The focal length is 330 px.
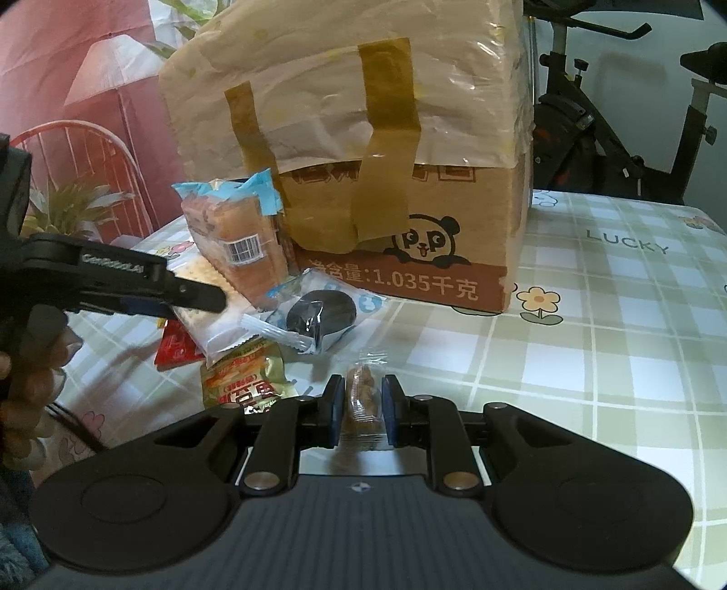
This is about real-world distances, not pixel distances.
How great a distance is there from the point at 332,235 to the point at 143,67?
2.104ft

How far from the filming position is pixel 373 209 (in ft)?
0.56

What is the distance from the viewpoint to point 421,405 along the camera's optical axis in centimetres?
9.3

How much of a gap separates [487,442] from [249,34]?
0.24 metres

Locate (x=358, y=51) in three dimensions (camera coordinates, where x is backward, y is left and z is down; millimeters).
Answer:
(-142, 1, -130)

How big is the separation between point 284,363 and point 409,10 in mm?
211

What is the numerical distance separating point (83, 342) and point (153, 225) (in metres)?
0.39

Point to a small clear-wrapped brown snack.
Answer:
(361, 400)

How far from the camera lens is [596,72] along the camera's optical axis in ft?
2.88

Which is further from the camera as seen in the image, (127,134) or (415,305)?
(127,134)

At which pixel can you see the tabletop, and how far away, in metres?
(590, 327), 0.174 metres

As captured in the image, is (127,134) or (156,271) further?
(127,134)

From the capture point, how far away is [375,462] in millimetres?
136

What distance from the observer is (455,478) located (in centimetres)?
5.6

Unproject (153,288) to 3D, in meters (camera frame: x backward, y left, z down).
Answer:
(-0.160, 0.113, -0.006)

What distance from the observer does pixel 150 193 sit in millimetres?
563

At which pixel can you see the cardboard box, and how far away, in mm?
(400, 253), 211 mm

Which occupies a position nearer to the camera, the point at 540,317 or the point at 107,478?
the point at 107,478

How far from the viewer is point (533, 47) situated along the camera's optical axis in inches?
43.73

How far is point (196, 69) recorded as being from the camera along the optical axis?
0.629 feet
